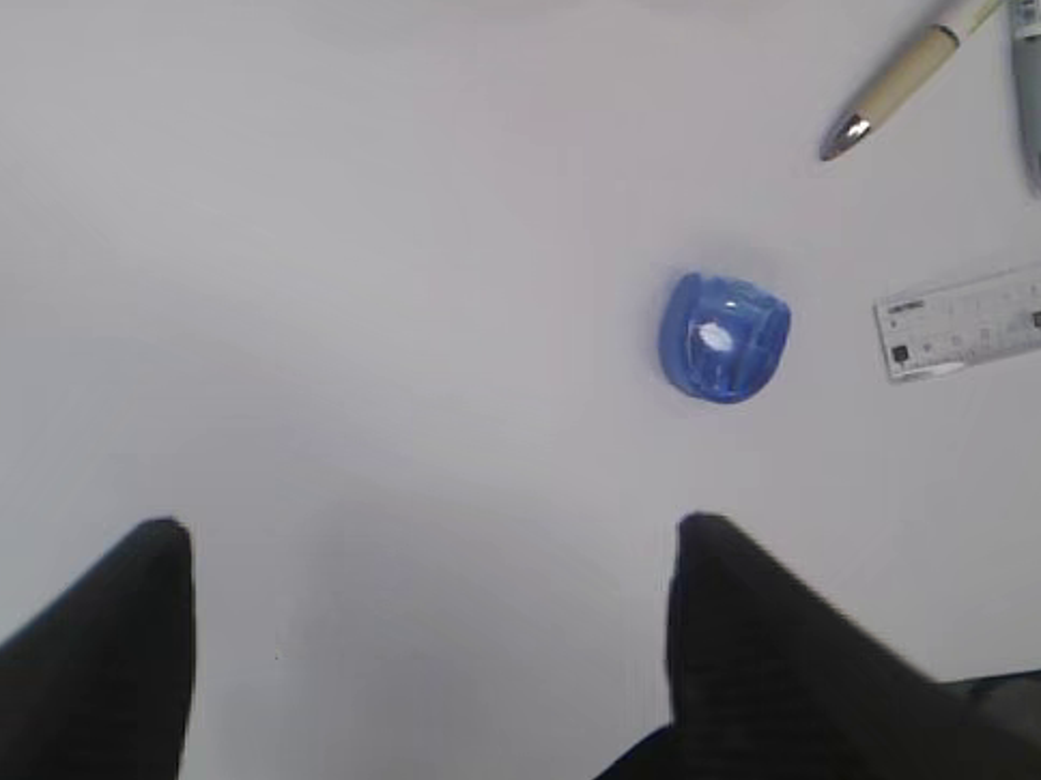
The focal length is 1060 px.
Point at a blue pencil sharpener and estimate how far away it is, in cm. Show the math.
Pixel: (725, 327)
Opposite edges: (702, 399), (741, 281)
Apparent span = sqrt((741 - 702)^2 + (399 - 281)^2) = 124 px
True span: about 4.1 cm
Depth = focal length * true span / apparent span = 1060 * 4.1 / 124 = 35.0 cm
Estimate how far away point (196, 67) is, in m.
0.331
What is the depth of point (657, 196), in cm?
35.5
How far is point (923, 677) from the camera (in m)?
0.086
